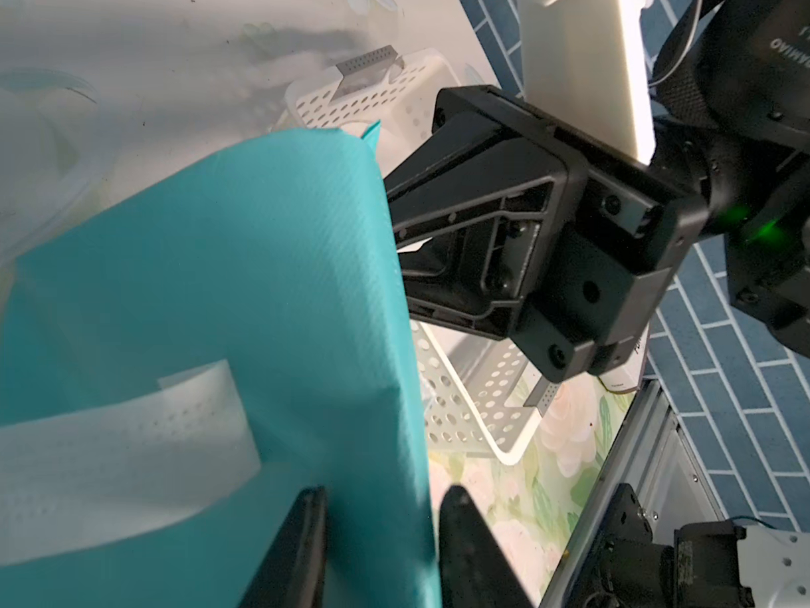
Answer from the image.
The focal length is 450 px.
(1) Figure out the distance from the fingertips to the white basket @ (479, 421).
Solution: 23.9 cm.
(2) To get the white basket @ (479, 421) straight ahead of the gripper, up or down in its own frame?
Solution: Down.
